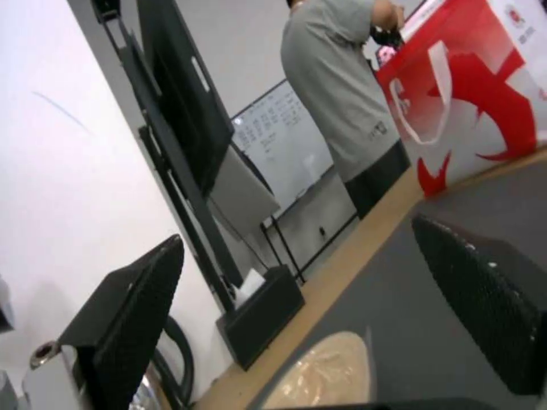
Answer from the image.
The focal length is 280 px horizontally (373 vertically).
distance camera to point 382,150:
49 inches
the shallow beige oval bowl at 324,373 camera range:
13 inches
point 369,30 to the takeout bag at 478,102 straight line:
30 inches
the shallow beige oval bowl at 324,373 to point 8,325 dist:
20 inches
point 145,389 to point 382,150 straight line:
44 inches
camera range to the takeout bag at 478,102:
21 inches
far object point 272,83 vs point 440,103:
point 272,83
